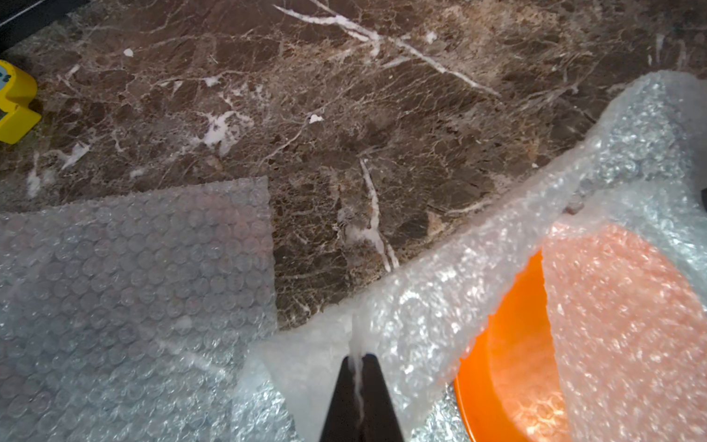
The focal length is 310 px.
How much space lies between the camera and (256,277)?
0.19m

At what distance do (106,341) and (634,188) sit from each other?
12.68 inches

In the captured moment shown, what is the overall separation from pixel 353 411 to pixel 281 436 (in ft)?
0.46

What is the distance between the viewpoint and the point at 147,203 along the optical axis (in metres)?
0.20

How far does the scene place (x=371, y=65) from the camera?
21.6 centimetres

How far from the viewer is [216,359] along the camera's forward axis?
19.3 centimetres

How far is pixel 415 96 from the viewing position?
0.21m

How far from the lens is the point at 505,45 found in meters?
0.22

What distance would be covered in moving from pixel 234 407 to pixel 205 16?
0.24 m

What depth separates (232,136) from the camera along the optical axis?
0.685 feet

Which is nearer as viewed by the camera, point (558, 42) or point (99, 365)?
point (99, 365)

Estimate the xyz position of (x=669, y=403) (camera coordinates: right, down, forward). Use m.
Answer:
(0.167, 0.089, 0.171)

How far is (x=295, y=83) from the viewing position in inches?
8.41

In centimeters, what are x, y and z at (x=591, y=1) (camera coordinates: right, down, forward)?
(18.2, -15.7, 22.4)

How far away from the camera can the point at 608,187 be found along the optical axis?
185 mm

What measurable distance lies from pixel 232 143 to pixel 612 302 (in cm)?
24.7

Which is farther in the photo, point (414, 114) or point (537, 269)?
point (414, 114)

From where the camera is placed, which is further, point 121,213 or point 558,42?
point 558,42

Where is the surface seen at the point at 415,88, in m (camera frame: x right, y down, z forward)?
(0.044, -0.088, 0.214)

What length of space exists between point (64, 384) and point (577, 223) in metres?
0.31

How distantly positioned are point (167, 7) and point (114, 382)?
0.23 meters
